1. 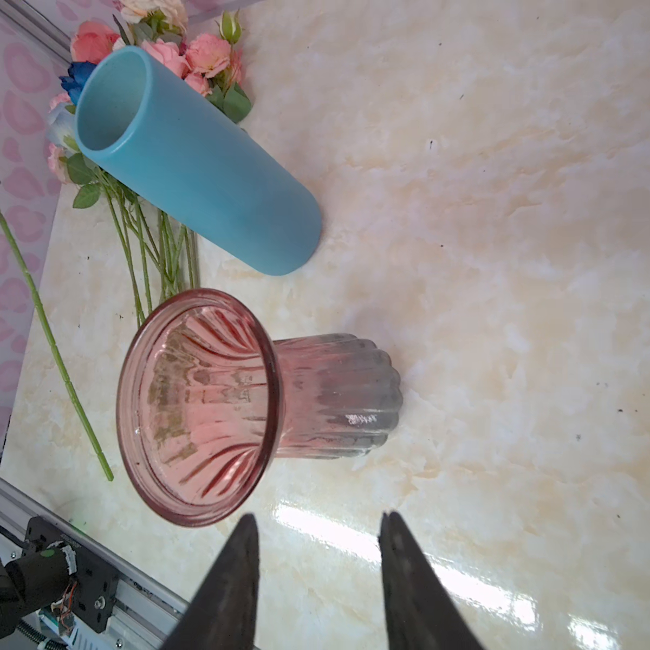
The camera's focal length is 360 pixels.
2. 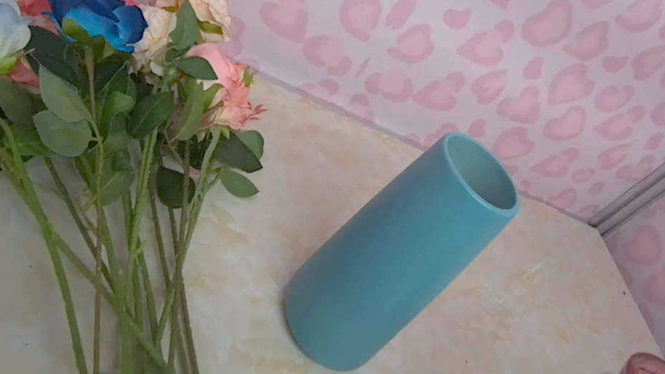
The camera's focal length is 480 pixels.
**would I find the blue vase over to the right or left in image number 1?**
left

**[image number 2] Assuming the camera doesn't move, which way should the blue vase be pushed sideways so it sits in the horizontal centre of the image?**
left

